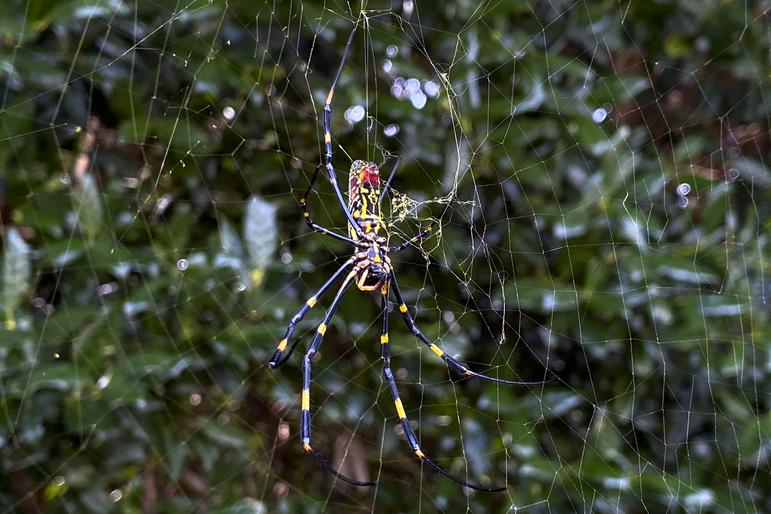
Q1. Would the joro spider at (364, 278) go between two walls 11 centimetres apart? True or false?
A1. true

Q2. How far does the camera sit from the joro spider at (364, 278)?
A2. ~12.8 centimetres

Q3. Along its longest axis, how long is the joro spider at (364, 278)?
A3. ~9.8 centimetres

